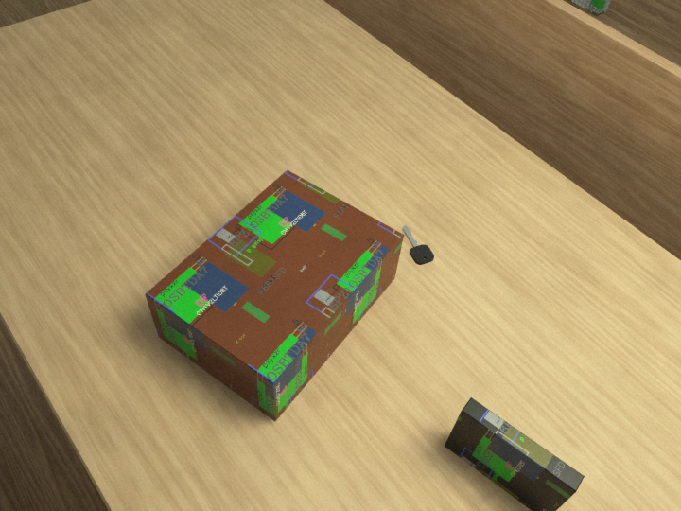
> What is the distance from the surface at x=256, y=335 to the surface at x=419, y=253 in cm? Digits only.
23.6
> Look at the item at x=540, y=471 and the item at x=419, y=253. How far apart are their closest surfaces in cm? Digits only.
19.3
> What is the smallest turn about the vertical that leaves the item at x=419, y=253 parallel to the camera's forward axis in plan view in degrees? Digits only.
27
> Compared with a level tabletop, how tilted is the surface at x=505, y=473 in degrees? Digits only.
90
